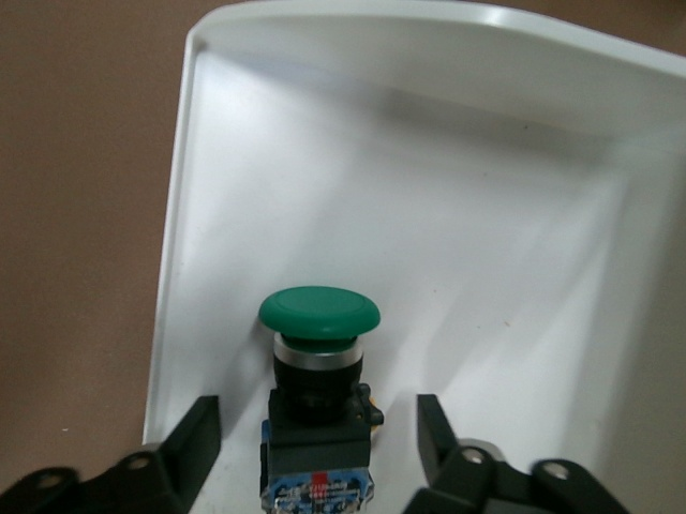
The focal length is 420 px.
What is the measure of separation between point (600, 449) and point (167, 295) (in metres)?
0.20

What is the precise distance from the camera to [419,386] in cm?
16.9

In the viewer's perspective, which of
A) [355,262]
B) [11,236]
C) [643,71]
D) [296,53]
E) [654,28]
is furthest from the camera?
[654,28]

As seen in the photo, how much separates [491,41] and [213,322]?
121mm

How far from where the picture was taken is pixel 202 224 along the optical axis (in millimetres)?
139

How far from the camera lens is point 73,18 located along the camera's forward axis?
18.9 cm

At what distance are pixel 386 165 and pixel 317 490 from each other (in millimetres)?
113

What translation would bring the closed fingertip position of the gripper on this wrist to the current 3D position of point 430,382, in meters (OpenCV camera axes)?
(0.046, -0.009, 0.006)

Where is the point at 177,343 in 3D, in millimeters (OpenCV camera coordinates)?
(-59, 30, 144)

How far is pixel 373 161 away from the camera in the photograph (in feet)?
0.49

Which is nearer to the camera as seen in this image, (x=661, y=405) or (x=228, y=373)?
(x=228, y=373)

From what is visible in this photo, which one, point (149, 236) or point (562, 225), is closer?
point (562, 225)

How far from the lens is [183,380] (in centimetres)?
14.7

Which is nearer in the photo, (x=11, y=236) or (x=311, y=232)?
(x=311, y=232)

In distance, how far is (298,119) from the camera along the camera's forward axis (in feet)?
0.47

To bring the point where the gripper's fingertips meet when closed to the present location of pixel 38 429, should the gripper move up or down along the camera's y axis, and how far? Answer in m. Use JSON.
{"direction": "down", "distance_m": 0.031}

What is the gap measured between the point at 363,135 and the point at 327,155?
1.5 cm

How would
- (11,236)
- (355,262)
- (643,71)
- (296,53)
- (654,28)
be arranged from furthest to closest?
1. (654,28)
2. (11,236)
3. (355,262)
4. (296,53)
5. (643,71)

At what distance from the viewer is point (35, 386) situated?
0.702ft

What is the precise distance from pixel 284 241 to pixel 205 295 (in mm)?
33

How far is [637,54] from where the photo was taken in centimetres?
10.1

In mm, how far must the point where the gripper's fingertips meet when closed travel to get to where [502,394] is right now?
79

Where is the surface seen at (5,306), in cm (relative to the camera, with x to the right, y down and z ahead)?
(-16.9, 2.4, 20.5)

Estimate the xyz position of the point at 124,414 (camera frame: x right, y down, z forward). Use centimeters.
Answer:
(-12.1, 8.6, 22.6)

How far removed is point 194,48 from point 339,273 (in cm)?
8.7

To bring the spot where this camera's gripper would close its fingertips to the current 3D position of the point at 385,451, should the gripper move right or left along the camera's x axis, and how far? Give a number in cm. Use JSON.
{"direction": "right", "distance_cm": 2.7}

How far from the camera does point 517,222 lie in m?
0.17
